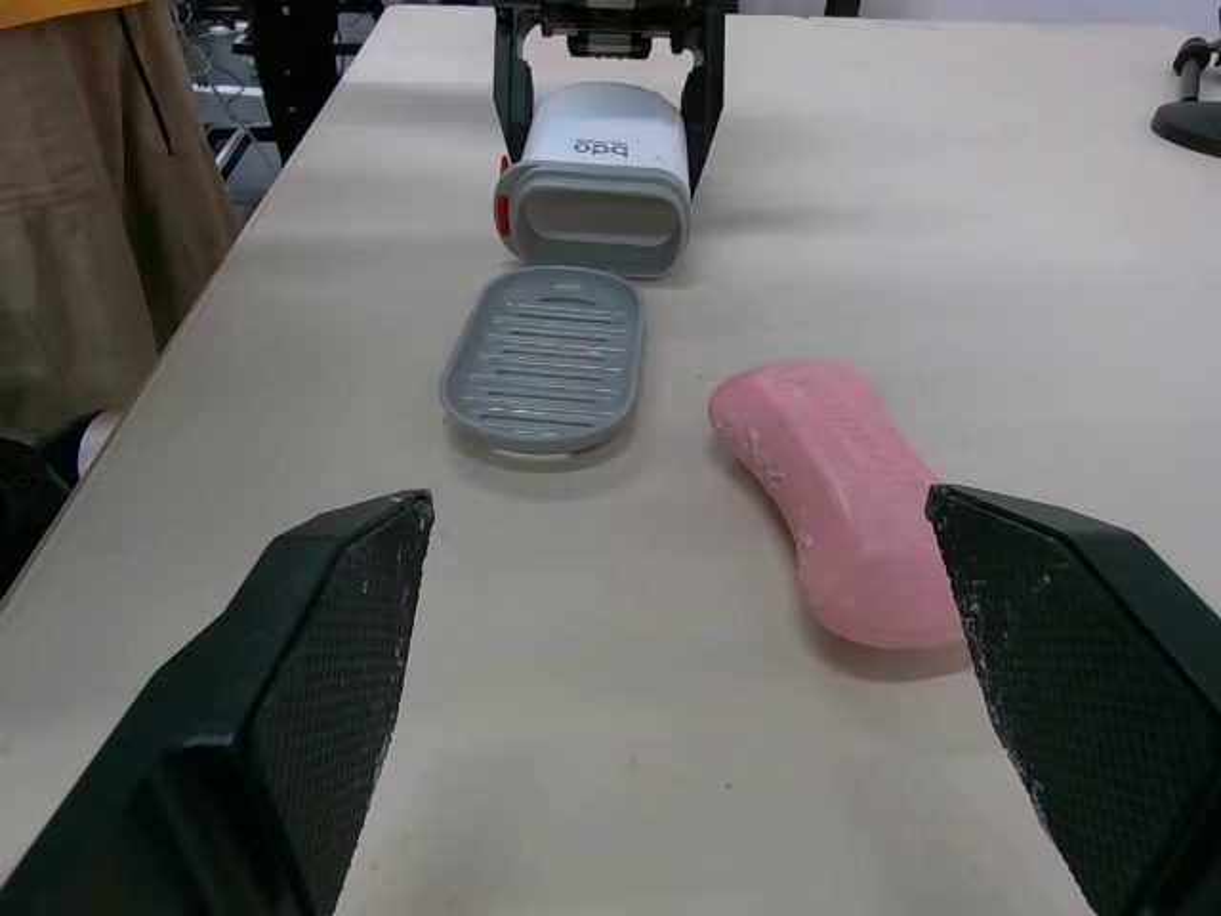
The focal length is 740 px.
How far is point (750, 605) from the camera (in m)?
0.175
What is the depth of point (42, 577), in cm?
17.5
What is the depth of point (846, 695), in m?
0.153
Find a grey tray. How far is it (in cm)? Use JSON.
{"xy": [540, 376], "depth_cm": 23.2}
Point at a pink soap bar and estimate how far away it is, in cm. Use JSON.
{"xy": [811, 430], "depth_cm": 18.4}
